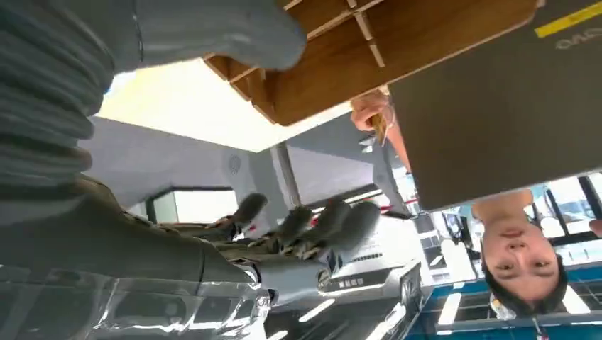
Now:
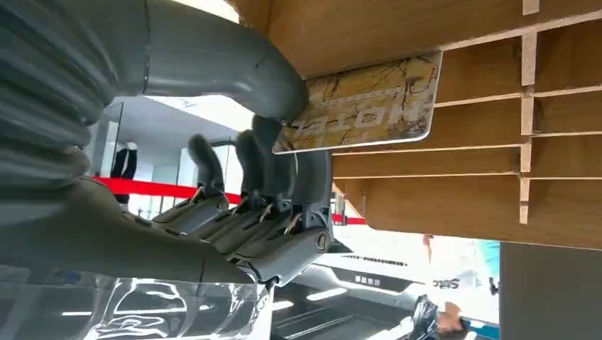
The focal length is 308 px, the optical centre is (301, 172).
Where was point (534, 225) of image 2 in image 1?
[391, 66]
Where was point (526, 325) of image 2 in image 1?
[431, 171]
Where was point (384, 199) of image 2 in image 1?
[287, 100]
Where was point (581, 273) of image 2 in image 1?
[455, 119]
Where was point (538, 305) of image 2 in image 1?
[435, 154]
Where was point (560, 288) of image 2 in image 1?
[445, 136]
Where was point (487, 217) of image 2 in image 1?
[360, 76]
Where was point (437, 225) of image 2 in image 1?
[330, 99]
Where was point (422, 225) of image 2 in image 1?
[319, 104]
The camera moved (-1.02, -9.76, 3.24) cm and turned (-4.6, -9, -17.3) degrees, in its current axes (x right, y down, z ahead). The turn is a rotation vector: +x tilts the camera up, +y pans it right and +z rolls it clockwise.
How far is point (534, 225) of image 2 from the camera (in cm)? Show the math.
Same point in image 1: (391, 66)
Lens distortion: small
With the camera's turn undone = (391, 66) rotated by (4.6, 9, 17.3) degrees = (485, 72)
Disparity in y = 72 - 225 = -153 px
Pixels from centre = 72 - 172 = -100 px
Depth = (focal length * move down - pixels from centre * move ahead) / disparity = (308 * (-9.76) - (-100) * 3.24) / (-153) = (-3006.08 - (-324)) / (-153) = -2682.08 / (-153) = 17.5 cm
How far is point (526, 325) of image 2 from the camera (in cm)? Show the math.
Same point in image 1: (431, 171)
Lens distortion: small
With the camera's turn undone = (431, 171) rotated by (4.6, 9, 17.3) degrees = (489, 195)
Disparity in y = 195 - 325 = -130 px
Pixels from centre = 195 - 172 = 23 px
Depth = (focal length * move down - pixels from centre * move ahead) / disparity = (308 * (-9.76) - 23 * 3.24) / (-130) = (-3006.08 - 74.52) / (-130) = -3080.6 / (-130) = 23.7 cm
